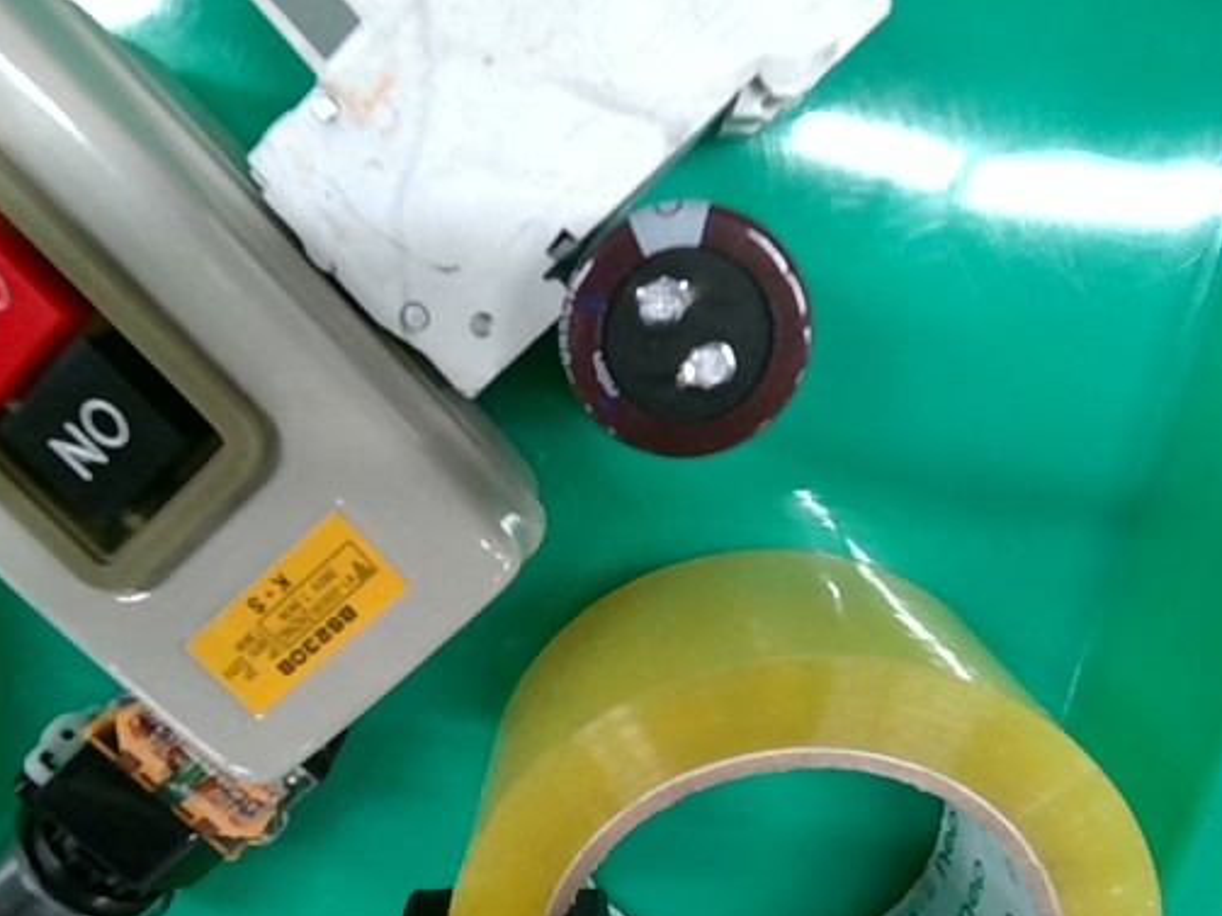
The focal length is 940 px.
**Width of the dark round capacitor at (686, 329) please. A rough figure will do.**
0.03 m

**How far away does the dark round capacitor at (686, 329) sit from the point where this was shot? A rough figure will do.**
Somewhere near 0.11 m.

